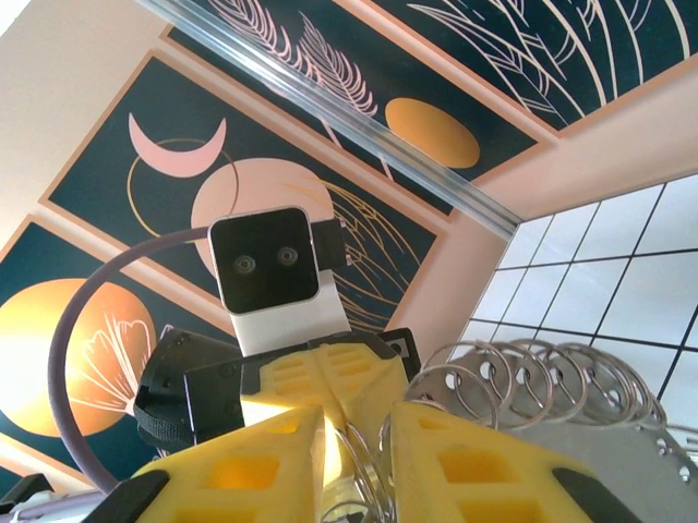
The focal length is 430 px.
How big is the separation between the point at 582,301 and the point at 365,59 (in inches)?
17.55

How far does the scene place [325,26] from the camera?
0.609 m

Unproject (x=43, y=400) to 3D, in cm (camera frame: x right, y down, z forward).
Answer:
(-49.3, 21.7, 68.8)

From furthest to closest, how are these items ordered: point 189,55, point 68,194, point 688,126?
point 189,55 → point 68,194 → point 688,126

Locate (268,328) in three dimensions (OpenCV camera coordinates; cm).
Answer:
(-3.5, 2.7, 18.8)

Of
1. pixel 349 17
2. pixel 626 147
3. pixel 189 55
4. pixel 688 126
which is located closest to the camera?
pixel 688 126

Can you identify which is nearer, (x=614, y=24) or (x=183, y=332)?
(x=183, y=332)

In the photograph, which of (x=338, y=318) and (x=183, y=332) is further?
(x=183, y=332)

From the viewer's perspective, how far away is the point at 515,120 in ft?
1.886

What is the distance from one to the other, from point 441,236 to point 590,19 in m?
0.467

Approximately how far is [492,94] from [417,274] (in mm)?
356

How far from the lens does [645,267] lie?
1.467 ft

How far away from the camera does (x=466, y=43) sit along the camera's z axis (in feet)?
1.636

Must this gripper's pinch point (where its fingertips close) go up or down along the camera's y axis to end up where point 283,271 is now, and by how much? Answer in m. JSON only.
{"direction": "up", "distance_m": 0.032}

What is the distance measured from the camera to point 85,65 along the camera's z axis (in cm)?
73.2

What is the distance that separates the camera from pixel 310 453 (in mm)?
70

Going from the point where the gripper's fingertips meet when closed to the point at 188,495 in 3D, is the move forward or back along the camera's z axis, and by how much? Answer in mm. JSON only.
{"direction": "back", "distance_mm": 34}

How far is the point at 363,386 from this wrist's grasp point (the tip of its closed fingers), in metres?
0.025

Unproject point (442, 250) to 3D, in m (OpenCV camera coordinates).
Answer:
(0.179, -0.030, 0.823)

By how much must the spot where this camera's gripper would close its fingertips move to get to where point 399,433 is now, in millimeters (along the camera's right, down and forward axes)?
(7, -5, -17)

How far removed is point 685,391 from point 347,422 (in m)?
0.362

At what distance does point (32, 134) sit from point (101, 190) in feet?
0.466

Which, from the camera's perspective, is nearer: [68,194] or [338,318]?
[338,318]

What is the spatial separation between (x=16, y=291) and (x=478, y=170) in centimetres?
79.1

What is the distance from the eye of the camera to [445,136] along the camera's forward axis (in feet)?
2.315

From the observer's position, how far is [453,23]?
483 millimetres

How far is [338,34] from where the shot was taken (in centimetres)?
61.0
